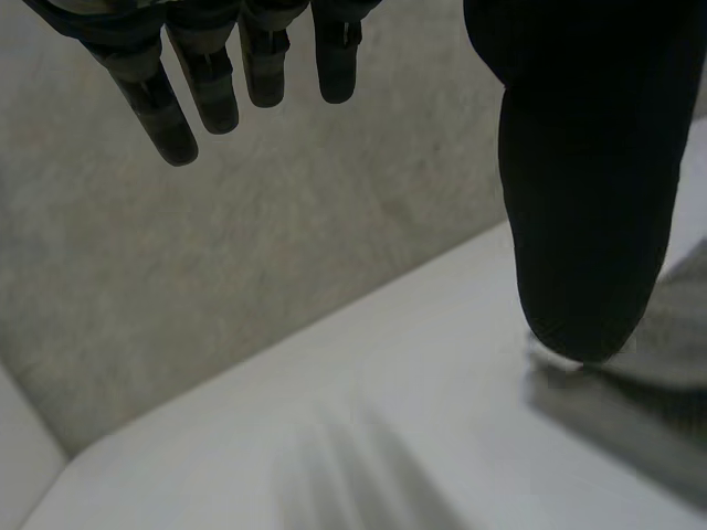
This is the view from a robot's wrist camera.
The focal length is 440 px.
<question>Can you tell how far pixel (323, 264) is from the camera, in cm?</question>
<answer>Approx. 68.0 centimeters</answer>
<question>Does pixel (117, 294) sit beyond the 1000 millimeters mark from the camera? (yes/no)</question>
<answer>No</answer>
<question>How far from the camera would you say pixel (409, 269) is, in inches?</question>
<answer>Approx. 28.2 inches</answer>
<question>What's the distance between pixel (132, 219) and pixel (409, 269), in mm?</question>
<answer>Approx. 423 millimeters</answer>
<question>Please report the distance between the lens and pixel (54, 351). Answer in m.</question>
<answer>Approx. 0.598 meters</answer>
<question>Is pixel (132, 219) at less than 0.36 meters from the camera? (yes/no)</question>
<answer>No</answer>
